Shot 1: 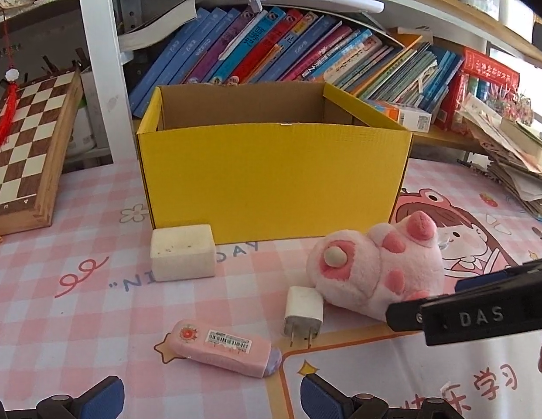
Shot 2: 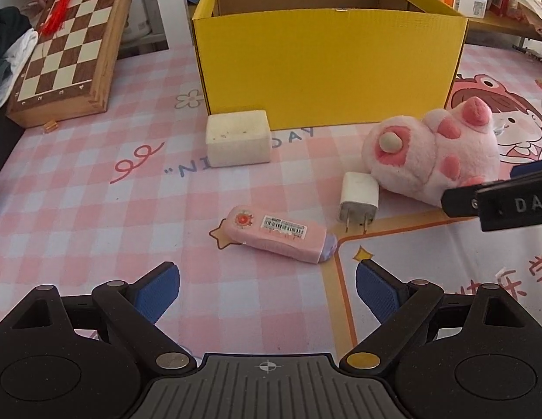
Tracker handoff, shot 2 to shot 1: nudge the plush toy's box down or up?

down

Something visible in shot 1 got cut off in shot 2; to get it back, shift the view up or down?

up

